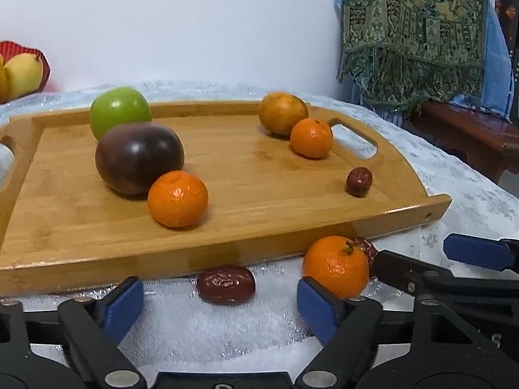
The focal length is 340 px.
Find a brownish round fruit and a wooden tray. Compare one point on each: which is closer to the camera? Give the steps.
Brownish round fruit: at (281, 110), depth ~ 33.3 cm
Wooden tray: at (55, 230), depth ~ 19.9 cm
Depths: 19.9 < 33.3
Closer: wooden tray
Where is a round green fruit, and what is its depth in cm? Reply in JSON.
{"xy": [117, 106], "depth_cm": 28.0}
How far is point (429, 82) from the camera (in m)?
0.760
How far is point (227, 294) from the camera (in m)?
0.172
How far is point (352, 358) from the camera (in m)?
0.066
